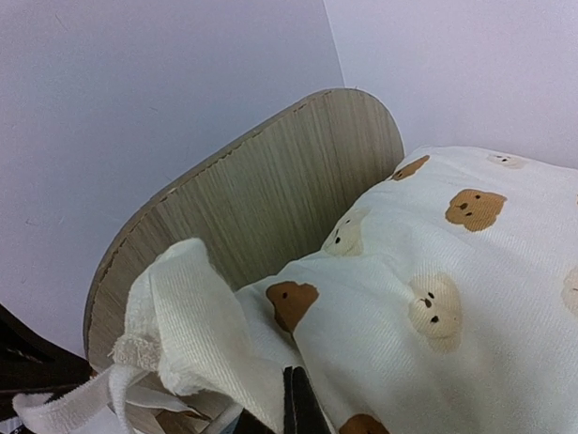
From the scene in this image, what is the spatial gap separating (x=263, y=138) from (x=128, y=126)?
0.27 meters

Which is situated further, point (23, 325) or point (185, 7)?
point (185, 7)

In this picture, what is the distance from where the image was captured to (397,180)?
24.2cm

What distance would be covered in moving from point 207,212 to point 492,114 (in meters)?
0.41

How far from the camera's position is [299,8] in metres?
0.47

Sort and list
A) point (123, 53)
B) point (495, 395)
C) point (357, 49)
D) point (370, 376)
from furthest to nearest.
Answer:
point (357, 49)
point (123, 53)
point (370, 376)
point (495, 395)

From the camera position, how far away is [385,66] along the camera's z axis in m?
0.48

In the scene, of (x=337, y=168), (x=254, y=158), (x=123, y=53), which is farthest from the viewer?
(x=123, y=53)

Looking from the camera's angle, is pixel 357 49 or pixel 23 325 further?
pixel 357 49

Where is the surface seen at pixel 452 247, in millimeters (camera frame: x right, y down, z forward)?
(85, 16, 153)

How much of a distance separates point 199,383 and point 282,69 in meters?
0.51

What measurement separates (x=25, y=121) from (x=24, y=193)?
94 millimetres

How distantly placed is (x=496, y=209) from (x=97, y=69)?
44.2 cm

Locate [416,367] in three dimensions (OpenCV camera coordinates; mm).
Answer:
(58, 68, 128)

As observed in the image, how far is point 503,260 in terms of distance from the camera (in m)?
0.13

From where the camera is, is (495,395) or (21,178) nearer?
(495,395)

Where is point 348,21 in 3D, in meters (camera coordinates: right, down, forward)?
(0.103, -0.337, 0.481)

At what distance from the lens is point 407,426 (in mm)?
117

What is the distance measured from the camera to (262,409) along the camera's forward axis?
0.07 m

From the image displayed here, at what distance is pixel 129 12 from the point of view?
0.33 m

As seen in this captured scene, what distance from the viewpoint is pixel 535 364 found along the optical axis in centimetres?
9.5

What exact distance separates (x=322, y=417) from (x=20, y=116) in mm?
440

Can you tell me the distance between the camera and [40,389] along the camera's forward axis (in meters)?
0.09
